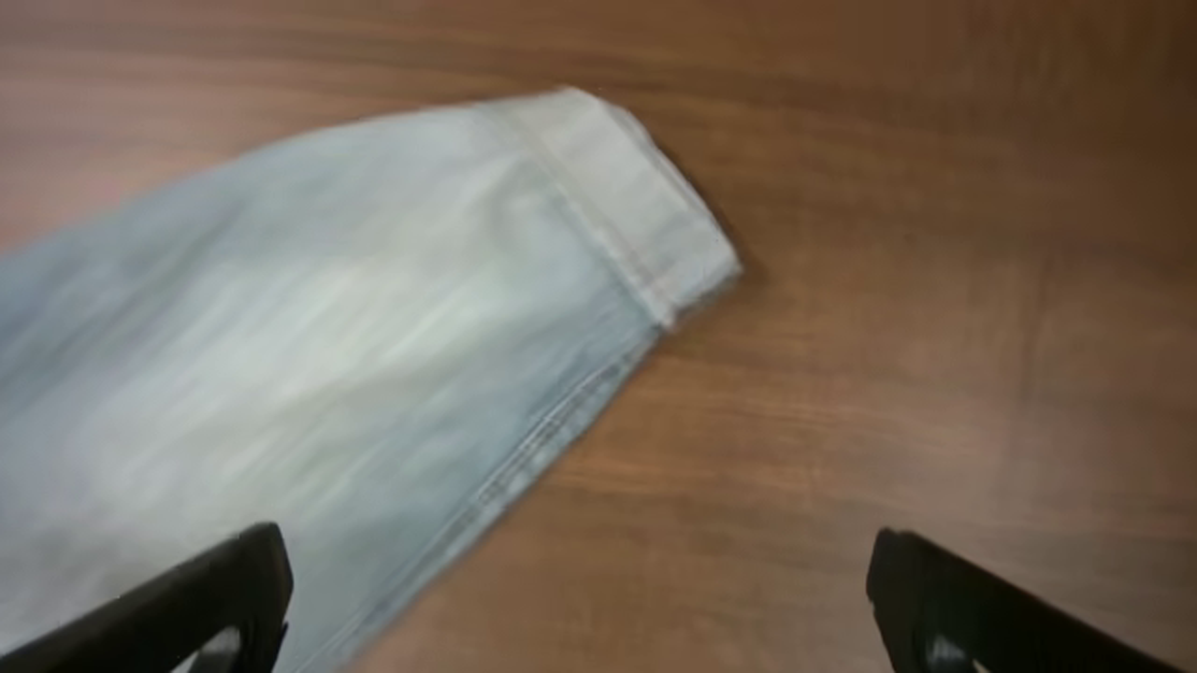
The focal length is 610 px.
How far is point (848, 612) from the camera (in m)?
0.219
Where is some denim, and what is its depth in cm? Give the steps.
Location: (320, 356)
Opposite edges: (247, 154), (422, 587)
Size in the image = √((422 - 247)² + (587 - 154)²) = 467 px
Actual size ≈ 17.5 cm
Distance from the camera = focal length · actual size / size in the image = 610 · 17.5 / 467 = 22.9 cm
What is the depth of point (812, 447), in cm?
22.2
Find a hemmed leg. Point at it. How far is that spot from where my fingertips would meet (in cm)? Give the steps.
Where the fingertips would meet: pixel (591, 557), depth ≈ 9.5 cm
Hemmed leg: pixel (636, 206), depth ≈ 22.4 cm
Ahead = object depth - fingertip depth = 22.4 - 9.5 = 12.9 cm
Right of the fingertips ≈ 1.6 cm
Down from the fingertips ≈ -8.2 cm
Total distance = √(ahead² + right² + down²) = √(12.9² + 1.6² + (-8.2)²) = 15.4 cm
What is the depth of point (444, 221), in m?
0.224
